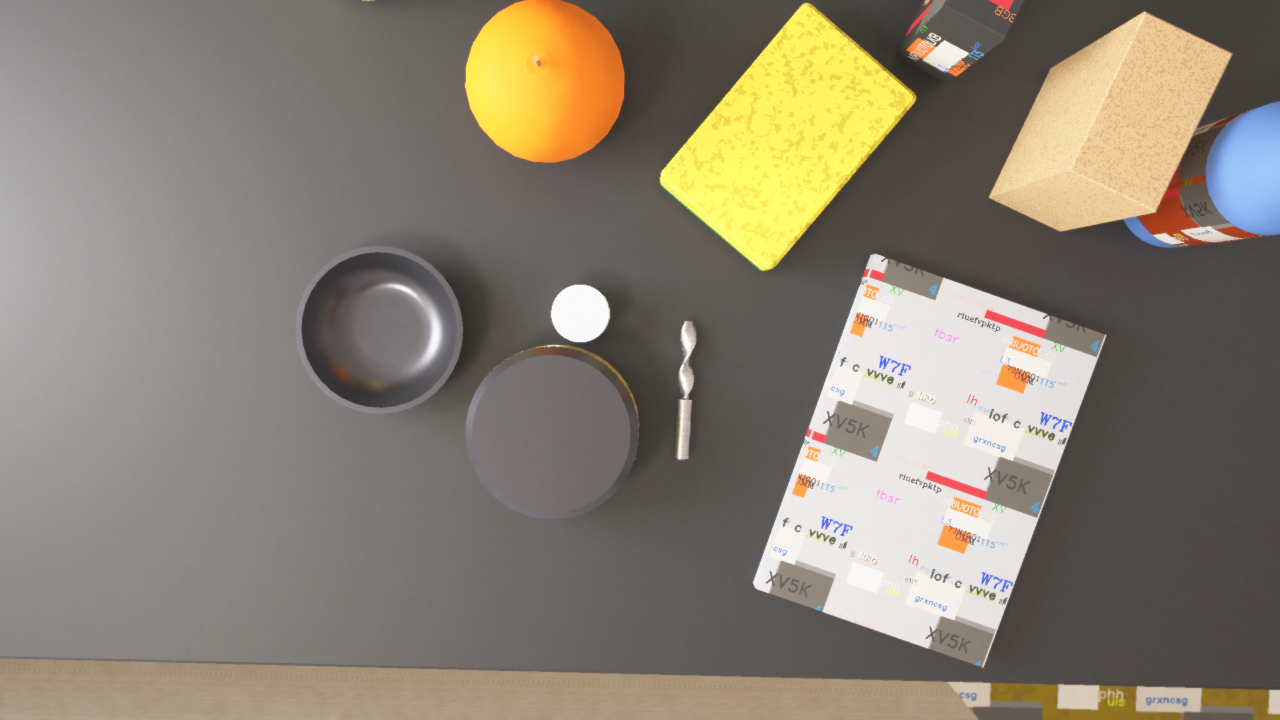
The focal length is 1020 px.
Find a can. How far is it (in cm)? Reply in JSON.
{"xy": [552, 431], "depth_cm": 49.5}
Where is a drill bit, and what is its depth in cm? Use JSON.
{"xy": [685, 391], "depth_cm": 52.2}
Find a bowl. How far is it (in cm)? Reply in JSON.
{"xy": [379, 329], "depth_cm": 52.4}
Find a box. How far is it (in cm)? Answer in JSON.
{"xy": [1111, 126], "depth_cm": 42.4}
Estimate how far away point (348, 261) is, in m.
0.508
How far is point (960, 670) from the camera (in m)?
0.535
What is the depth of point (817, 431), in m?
0.518
